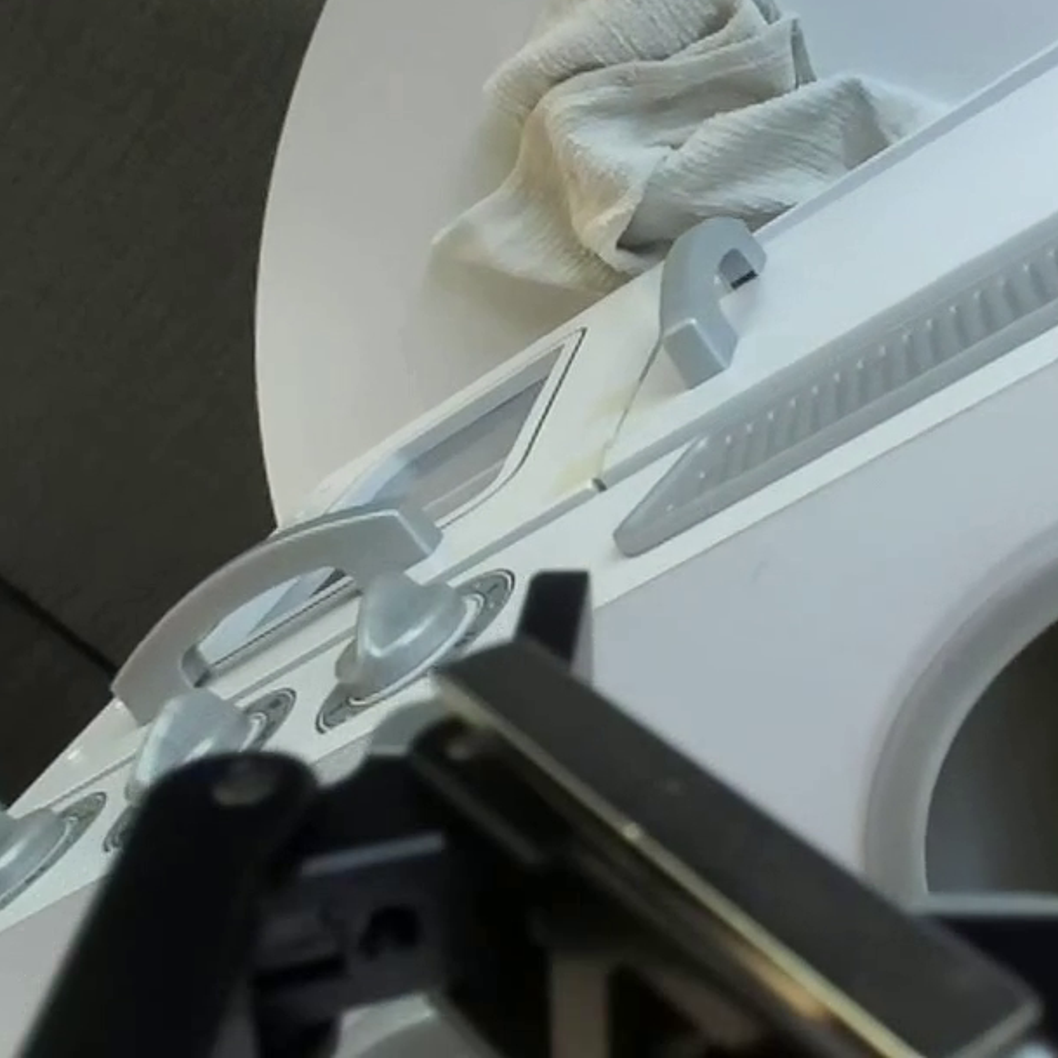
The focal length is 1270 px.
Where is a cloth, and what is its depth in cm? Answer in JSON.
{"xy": [680, 117], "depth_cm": 60.7}
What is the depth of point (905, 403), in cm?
23.7
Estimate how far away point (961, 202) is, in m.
0.347
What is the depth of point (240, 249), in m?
1.512
